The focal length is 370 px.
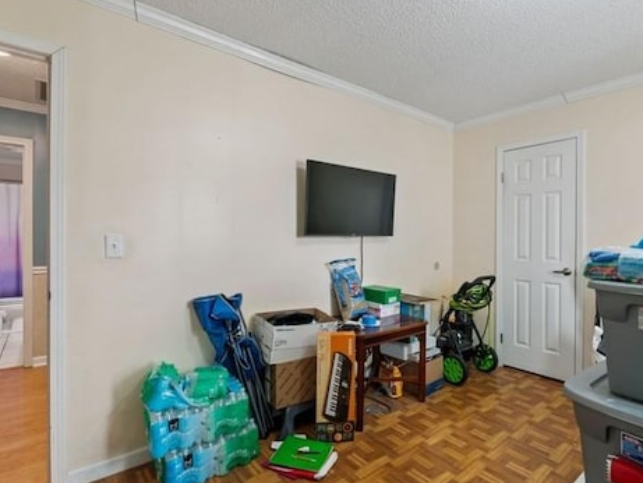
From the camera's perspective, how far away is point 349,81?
9.90ft

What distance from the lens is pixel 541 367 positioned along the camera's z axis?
3172 mm

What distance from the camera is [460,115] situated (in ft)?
12.0

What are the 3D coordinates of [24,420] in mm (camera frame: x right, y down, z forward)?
(-2045, 1254, 2723)

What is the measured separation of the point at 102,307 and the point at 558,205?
3.48m

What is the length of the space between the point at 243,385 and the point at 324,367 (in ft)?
1.63

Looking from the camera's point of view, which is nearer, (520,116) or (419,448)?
(419,448)

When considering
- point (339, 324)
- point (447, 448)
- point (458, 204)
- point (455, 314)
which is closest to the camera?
point (447, 448)

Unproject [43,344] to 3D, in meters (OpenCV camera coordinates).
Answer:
(-2.73, 1.03, 3.90)

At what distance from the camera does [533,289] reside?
3232mm

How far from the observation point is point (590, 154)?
2.89 meters

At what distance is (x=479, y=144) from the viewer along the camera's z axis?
370 centimetres

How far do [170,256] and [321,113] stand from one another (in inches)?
61.3

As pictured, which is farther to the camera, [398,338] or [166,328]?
[398,338]

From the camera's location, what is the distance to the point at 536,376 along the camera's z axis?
3.19 meters

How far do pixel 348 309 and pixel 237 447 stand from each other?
3.96 ft

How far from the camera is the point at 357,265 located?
3.16 metres

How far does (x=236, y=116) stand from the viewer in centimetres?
251

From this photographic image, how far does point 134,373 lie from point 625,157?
12.3 feet

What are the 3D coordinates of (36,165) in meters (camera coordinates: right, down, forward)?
(-2.69, -0.72, 3.81)

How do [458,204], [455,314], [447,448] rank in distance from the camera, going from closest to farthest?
[447,448] < [455,314] < [458,204]

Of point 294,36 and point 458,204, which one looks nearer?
point 294,36

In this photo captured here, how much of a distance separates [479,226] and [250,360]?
2.66 metres
